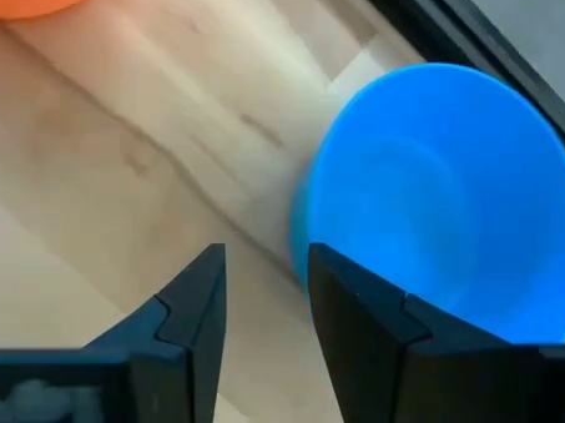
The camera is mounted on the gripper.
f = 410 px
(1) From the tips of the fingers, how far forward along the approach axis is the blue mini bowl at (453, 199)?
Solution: 0.075 m
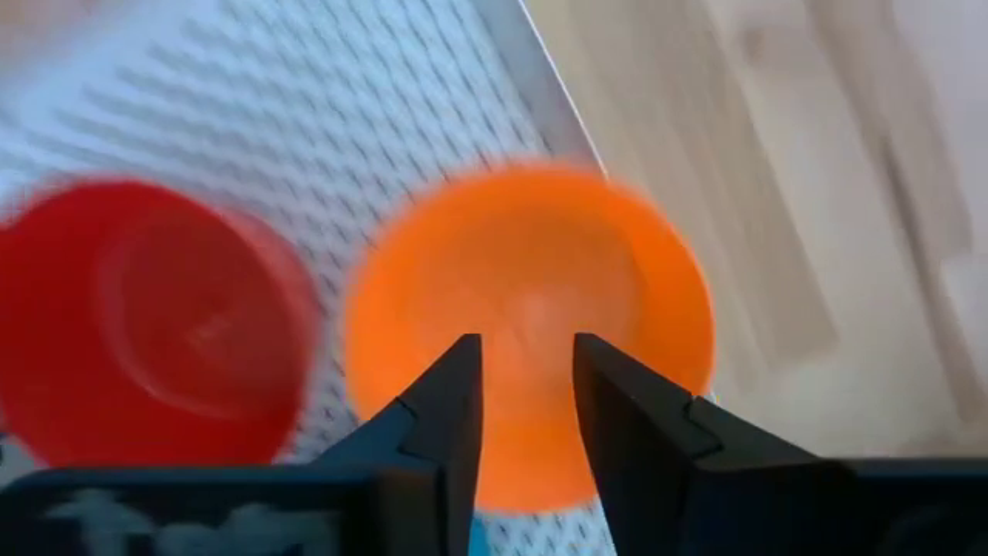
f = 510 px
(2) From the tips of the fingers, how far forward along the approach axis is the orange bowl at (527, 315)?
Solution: 0.084 m
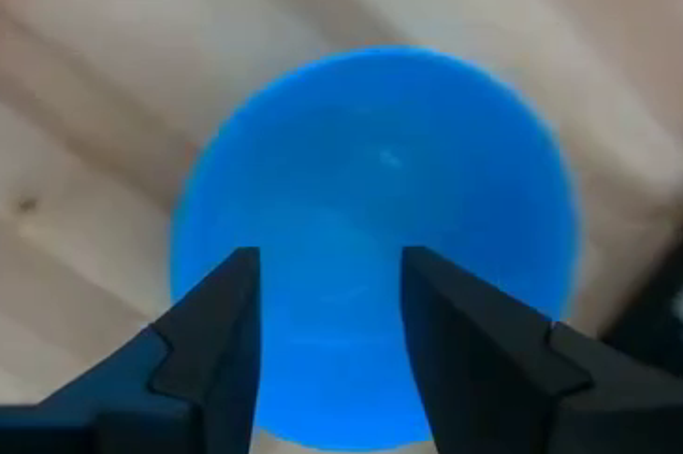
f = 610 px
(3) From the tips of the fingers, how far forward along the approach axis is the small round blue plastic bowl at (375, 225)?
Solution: 0.103 m
